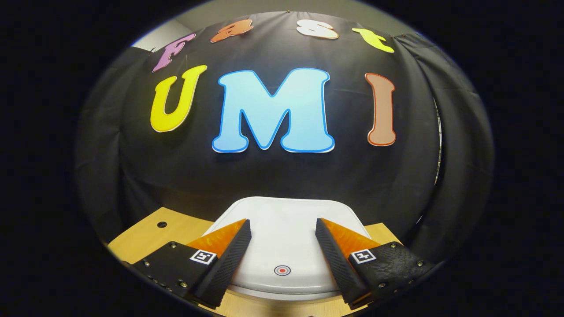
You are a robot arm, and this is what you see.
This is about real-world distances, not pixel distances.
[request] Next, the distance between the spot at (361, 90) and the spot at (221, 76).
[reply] Somewhere around 0.456 m.
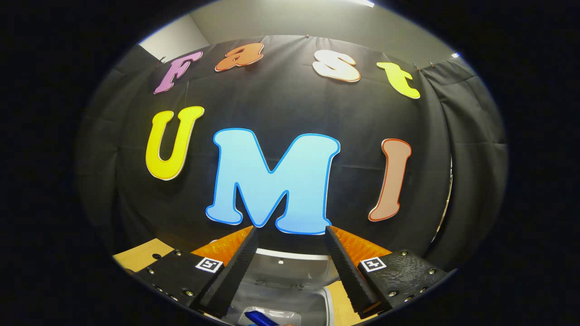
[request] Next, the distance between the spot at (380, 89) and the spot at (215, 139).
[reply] Somewhere around 0.597 m.
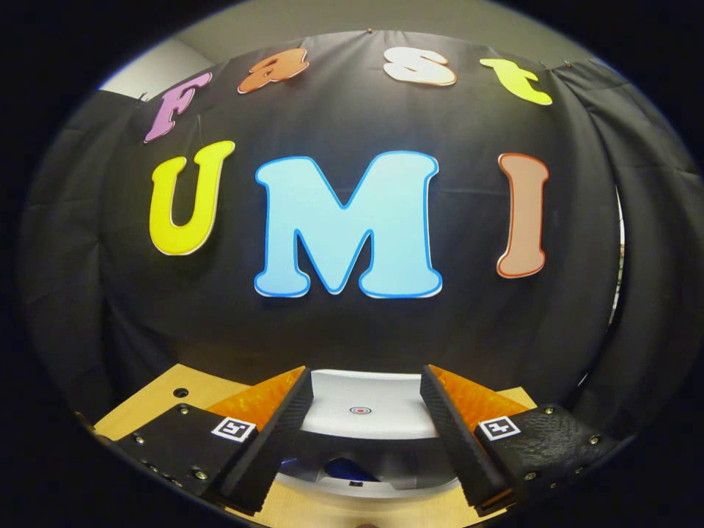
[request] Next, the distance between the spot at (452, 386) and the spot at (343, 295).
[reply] Somewhere around 0.317 m.
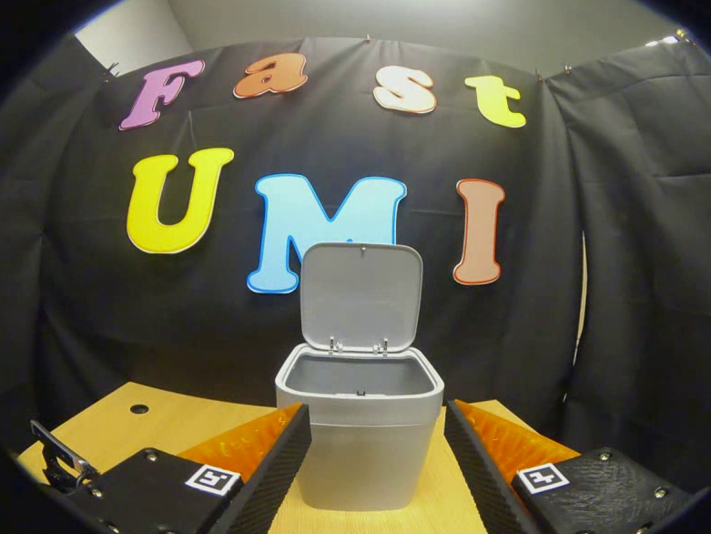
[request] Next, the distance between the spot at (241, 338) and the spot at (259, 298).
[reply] Somewhere around 0.124 m.
